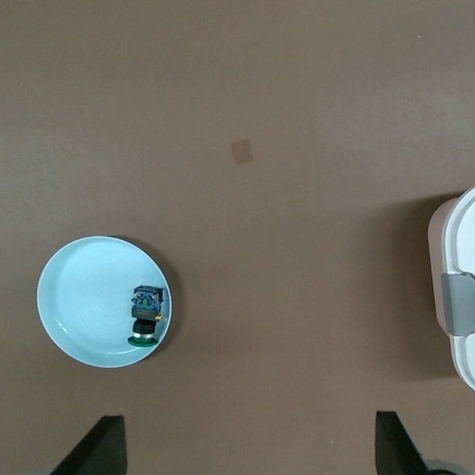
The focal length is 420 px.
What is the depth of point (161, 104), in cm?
54.6
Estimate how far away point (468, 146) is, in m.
0.55
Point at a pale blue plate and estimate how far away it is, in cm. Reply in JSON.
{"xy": [87, 282], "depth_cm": 58.5}
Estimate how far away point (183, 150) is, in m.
0.56
